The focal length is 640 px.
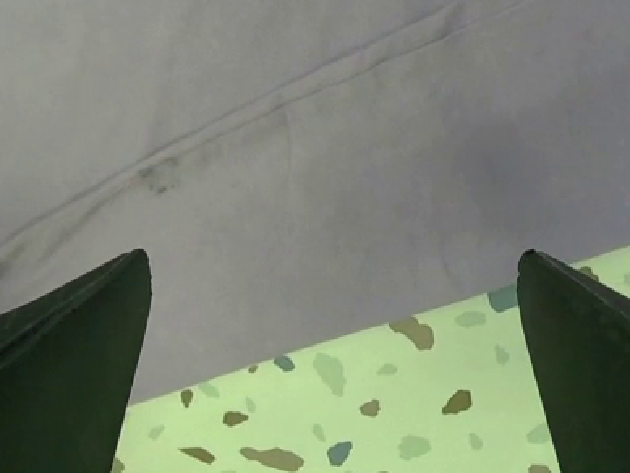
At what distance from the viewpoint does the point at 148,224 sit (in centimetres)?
28.3

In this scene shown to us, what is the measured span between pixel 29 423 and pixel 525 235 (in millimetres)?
188

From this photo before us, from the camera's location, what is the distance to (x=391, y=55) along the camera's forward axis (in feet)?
0.749

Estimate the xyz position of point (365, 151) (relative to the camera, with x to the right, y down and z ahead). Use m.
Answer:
(0.019, -0.033, 0.243)

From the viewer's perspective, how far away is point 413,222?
0.247m

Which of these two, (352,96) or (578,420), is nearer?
(578,420)

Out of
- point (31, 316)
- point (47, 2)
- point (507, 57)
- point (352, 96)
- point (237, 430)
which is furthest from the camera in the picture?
point (237, 430)

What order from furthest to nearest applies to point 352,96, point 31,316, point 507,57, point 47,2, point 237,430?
point 237,430 > point 47,2 > point 352,96 > point 507,57 > point 31,316

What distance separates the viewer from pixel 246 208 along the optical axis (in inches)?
10.49

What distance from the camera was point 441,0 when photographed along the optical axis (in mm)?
217

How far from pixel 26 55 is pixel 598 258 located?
0.813 feet

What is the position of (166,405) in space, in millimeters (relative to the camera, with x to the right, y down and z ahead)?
(-71, 81, 315)

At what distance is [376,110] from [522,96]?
0.053 meters

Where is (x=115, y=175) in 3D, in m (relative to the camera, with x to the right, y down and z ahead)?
(-0.087, -0.027, 0.279)

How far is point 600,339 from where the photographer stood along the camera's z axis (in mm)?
102

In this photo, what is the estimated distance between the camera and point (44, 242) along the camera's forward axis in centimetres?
30.2

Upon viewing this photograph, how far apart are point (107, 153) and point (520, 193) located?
6.80 inches

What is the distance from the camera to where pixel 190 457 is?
0.322 metres

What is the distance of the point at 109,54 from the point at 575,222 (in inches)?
7.72

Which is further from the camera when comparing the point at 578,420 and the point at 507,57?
the point at 507,57

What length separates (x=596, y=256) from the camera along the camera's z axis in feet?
0.758

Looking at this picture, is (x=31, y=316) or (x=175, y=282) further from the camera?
(x=175, y=282)
